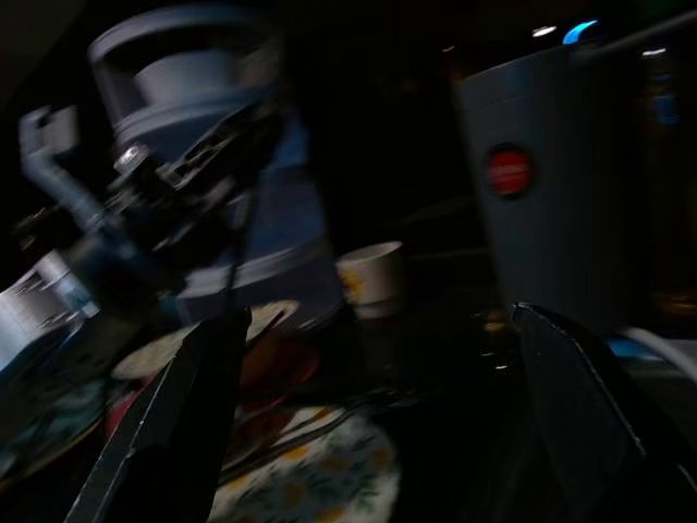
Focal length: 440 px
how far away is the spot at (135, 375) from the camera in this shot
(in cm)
40.9 centimetres
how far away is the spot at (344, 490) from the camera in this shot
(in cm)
25.4 centimetres
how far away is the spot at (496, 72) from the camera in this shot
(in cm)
33.7 centimetres
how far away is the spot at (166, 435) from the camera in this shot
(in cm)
6.4 centimetres
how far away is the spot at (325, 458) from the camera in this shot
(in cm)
29.1 centimetres
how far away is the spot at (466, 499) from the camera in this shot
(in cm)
24.7 centimetres
